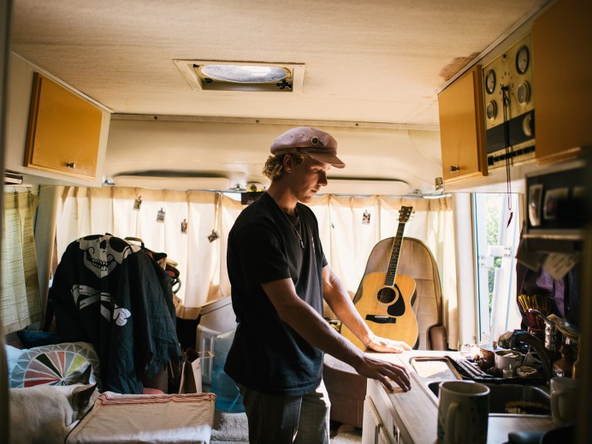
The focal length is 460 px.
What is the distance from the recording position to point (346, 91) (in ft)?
7.50

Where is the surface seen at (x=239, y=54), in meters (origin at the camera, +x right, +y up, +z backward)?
(-0.22, 0.65, -1.78)

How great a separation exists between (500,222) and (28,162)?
265 cm

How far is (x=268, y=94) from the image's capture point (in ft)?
7.74

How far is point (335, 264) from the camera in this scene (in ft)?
11.9

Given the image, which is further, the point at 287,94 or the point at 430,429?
the point at 287,94

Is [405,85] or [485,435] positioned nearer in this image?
[485,435]

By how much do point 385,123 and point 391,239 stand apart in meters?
0.90

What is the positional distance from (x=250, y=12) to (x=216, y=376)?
106 inches

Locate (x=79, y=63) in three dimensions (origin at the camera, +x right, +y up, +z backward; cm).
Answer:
(-90, 66, -191)

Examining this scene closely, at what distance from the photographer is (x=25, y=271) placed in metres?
2.90

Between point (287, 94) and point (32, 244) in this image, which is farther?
point (32, 244)

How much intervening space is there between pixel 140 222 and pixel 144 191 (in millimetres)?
243

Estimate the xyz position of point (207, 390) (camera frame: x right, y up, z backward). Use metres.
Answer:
(-0.66, -1.25, -3.41)

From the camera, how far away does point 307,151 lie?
185 cm

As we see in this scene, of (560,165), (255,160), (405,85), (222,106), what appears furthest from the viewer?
(255,160)

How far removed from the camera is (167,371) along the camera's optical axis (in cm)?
277

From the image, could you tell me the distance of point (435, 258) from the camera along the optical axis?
3554 mm

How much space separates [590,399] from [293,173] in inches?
57.0

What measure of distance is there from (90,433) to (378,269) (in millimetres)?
2326

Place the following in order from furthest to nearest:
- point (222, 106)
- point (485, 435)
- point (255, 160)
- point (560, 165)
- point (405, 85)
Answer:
point (255, 160)
point (222, 106)
point (405, 85)
point (485, 435)
point (560, 165)

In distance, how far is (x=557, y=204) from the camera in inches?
23.3

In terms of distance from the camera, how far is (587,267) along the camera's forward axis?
480 mm
